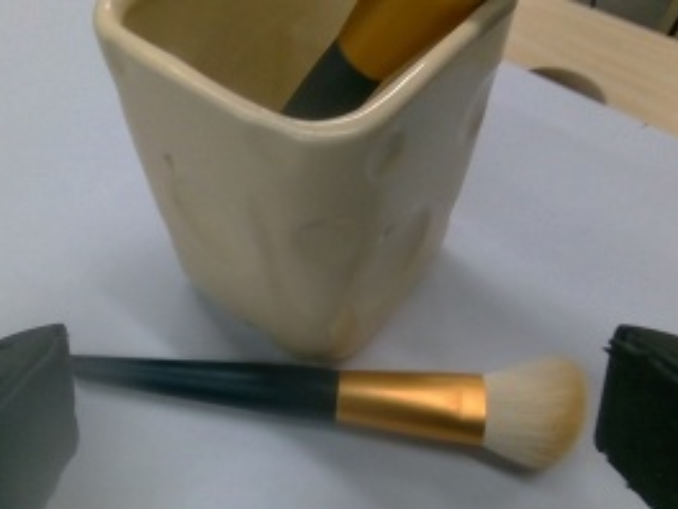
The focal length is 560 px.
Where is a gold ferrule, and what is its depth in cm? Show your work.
Location: (427, 404)
Endpoints: (337, 408), (484, 408)
Apparent size = 484 − 337 = 147 px
Actual size ≈ 4.5 cm
Distance from the camera = focal length × actual size / apparent size = 560 × 4.5 / 147 = 17.1 cm
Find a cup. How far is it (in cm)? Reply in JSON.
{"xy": [306, 204], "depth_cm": 12.2}
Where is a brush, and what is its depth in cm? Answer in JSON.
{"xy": [509, 410], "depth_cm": 16.9}
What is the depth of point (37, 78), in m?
0.291
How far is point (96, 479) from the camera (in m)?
0.184
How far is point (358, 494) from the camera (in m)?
0.177
